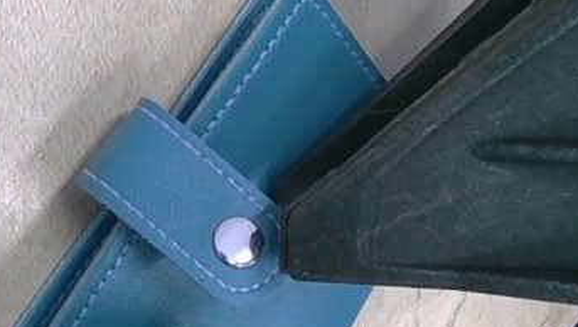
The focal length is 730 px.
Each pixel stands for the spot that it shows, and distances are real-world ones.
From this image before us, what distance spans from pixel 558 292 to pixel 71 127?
95mm

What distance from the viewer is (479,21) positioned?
155 millimetres

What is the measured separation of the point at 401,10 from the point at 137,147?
0.100m

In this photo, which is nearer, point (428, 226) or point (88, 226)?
point (428, 226)

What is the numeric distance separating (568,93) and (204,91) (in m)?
0.076

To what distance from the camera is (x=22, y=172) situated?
13.8cm

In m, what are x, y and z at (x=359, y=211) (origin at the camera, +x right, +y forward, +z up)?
(0.012, 0.127, -0.009)

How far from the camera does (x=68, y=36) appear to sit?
14.1 centimetres

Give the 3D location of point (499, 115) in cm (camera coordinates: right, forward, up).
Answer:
(3.4, 12.3, 0.7)

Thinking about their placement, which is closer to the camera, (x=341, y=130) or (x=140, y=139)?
(x=140, y=139)

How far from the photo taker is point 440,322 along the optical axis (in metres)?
0.244

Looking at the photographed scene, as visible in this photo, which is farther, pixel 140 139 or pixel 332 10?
pixel 332 10

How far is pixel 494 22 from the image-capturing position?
0.154 metres

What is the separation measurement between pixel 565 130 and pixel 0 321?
11.0cm

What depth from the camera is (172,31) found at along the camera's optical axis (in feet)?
0.516

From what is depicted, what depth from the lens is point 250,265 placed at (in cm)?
13.4

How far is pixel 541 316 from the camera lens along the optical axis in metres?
0.290

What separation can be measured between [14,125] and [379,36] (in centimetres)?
10.5

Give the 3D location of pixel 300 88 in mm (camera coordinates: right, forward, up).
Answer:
(2, 157, 16)

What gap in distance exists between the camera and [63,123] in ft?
0.468
